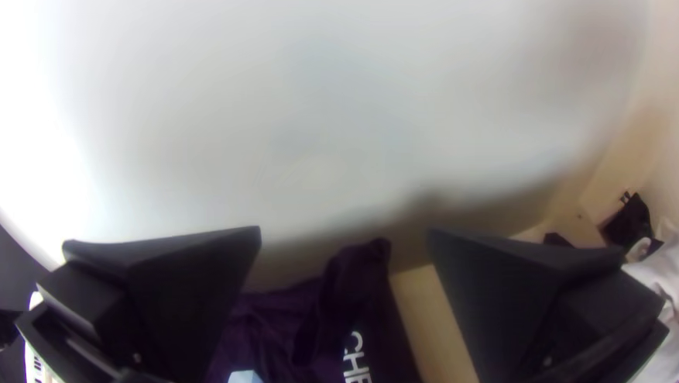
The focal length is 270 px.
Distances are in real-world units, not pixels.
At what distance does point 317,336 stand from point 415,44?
29.7cm

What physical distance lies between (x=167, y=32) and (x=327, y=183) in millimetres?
234

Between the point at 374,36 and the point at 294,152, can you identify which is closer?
the point at 374,36

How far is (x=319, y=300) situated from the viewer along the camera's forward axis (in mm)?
264

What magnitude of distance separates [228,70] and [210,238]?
17.7 centimetres

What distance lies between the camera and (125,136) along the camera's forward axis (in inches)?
8.61

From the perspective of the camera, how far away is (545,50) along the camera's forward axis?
0.21 m

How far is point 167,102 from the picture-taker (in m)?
0.20

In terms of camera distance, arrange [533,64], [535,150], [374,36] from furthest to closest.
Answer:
1. [535,150]
2. [533,64]
3. [374,36]

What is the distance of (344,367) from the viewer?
223 millimetres

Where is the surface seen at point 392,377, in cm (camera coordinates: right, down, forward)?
(5.0, 18.9, 21.5)

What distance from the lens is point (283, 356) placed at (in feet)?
0.86

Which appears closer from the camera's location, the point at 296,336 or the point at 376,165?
the point at 296,336

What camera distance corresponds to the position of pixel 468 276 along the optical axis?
0.251 ft

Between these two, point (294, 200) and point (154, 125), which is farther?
point (294, 200)

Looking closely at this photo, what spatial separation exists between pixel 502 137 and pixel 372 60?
21.4cm

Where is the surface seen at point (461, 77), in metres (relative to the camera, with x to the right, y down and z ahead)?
(0.124, -0.113, 0.232)

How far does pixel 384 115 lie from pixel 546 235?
10.76 inches

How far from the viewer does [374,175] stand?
314 millimetres

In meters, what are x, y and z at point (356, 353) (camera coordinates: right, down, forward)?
(0.016, 0.164, 0.232)

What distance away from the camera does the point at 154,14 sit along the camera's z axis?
14.0 cm

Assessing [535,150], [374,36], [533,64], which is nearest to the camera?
[374,36]

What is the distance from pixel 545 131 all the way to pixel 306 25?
1.184ft
